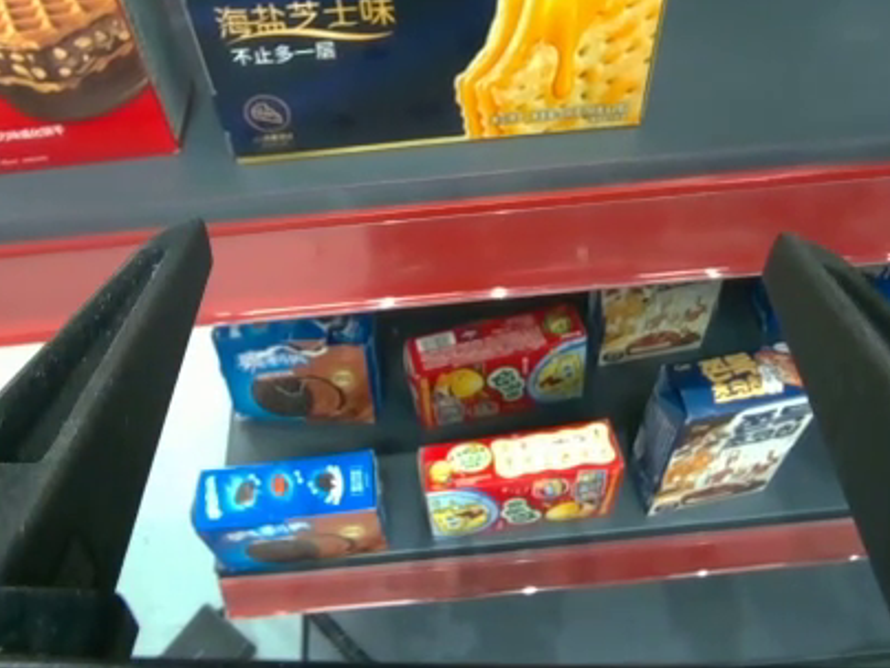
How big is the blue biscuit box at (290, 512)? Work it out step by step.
True span ≈ 12.6 cm
Opposite edges: (195, 525), (377, 501)
Span in pixels = √((377 − 195)² + (525 − 501)²) = 184 px
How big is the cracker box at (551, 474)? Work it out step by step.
True span ≈ 14.3 cm
Opposite edges: (425, 494), (621, 464)
Span in pixels = √((621 − 425)² + (494 − 464)²) = 198 px
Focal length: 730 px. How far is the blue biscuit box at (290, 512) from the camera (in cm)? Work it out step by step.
Distance = focal length × true span ÷ span in pixels = 730 × 12.6 ÷ 184 = 50.0 cm
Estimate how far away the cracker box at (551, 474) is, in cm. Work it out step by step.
Distance = focal length × true span ÷ span in pixels = 730 × 14.3 ÷ 198 = 52.7 cm
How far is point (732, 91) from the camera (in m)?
0.282
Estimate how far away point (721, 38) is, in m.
0.305
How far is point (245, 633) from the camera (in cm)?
93.1
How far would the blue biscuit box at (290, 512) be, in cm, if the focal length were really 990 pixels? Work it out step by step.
Distance = focal length × true span ÷ span in pixels = 990 × 12.6 ÷ 184 = 67.8 cm
